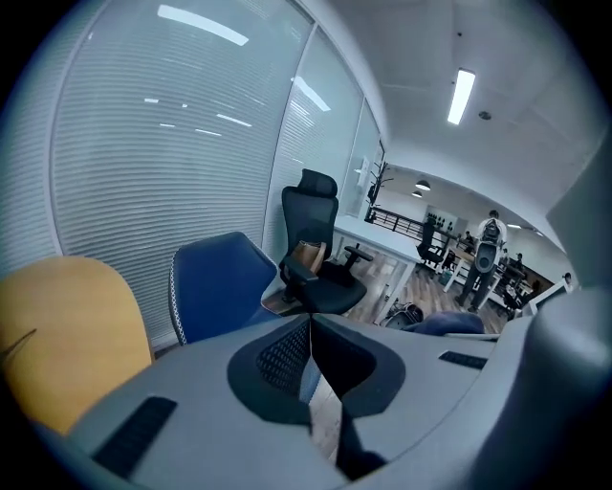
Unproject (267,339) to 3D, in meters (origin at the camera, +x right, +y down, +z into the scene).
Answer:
(-0.022, 0.052, 0.069)

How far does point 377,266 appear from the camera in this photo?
238.8cm

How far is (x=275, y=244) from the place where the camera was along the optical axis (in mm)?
1079

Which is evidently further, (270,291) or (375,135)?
(375,135)

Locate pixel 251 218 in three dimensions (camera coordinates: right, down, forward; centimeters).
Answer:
(-32.9, -15.1, 82.3)

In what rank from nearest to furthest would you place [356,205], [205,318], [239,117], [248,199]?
1. [205,318]
2. [239,117]
3. [248,199]
4. [356,205]

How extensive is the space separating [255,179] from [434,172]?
368.9 cm

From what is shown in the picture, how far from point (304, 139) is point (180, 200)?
2.768ft

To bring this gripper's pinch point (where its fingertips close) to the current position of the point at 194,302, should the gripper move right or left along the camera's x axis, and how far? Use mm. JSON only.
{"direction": "left", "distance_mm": 315}

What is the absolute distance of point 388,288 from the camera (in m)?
1.812

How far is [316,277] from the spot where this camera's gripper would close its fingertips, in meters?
0.554

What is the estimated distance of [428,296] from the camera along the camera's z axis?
1.781 meters

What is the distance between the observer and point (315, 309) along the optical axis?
0.708 meters

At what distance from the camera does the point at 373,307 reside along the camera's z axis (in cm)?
140.9

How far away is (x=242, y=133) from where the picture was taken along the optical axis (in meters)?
0.559

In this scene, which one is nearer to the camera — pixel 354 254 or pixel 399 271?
pixel 354 254

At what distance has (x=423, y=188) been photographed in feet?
11.264

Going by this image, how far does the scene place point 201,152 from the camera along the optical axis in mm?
464

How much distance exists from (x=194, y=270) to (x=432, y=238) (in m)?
3.660

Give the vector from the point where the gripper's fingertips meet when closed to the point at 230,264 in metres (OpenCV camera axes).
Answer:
(-0.264, 0.016, 0.341)

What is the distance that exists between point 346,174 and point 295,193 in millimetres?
988

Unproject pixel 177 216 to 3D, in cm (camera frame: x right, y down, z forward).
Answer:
(-55.2, -11.6, 48.9)

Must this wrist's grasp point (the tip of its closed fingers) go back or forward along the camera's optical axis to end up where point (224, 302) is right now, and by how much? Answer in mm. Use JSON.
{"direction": "forward", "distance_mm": 317}

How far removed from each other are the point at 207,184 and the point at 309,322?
0.710m

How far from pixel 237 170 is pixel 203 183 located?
0.181 metres

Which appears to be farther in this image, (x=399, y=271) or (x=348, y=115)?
(x=399, y=271)

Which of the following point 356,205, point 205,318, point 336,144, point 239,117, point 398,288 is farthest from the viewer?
point 356,205
